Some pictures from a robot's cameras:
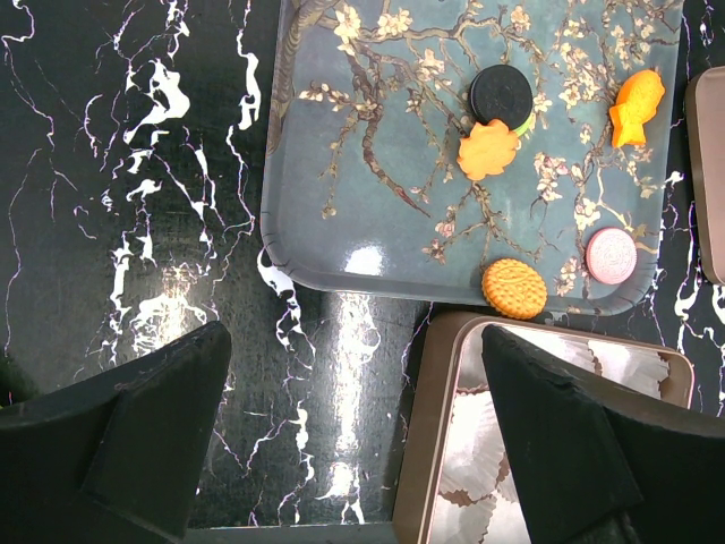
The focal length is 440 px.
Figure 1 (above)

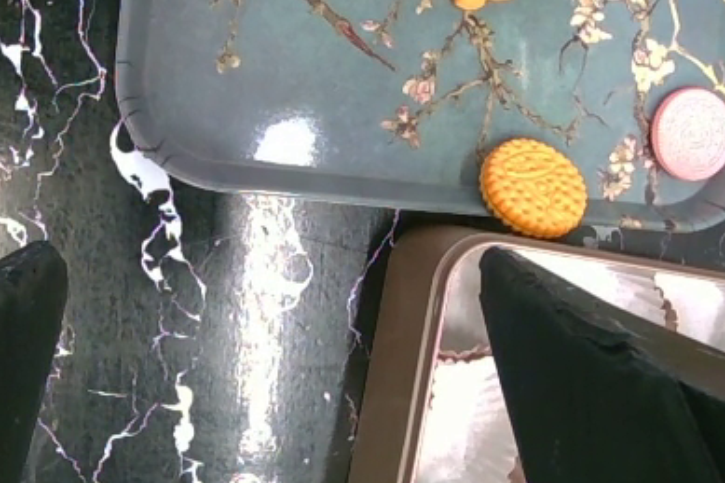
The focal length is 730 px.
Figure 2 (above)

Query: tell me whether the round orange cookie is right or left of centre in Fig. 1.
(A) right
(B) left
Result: (A) right
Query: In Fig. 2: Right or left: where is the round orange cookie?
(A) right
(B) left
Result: (A) right
